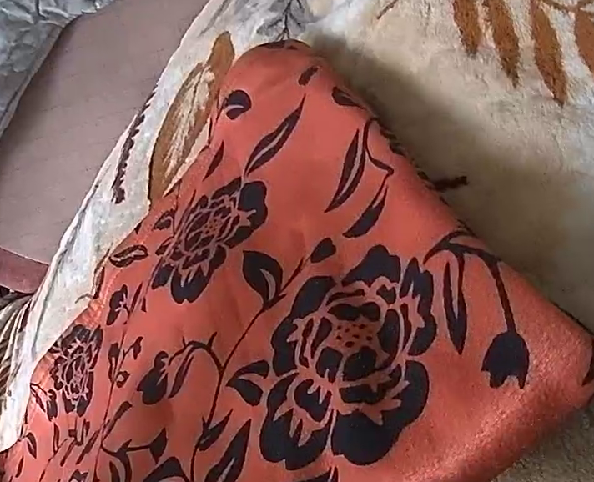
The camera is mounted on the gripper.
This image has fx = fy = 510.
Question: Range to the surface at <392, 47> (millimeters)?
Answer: That's 241 millimeters.

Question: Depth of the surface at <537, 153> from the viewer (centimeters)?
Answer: Its depth is about 15.4 centimeters.

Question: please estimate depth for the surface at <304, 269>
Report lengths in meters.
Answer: Around 0.179 meters.

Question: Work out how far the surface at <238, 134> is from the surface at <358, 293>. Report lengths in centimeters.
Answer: It's about 13.7 centimeters.

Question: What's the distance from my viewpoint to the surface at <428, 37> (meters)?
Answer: 0.219 meters from the camera.

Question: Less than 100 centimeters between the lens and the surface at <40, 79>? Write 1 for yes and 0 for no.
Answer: 1

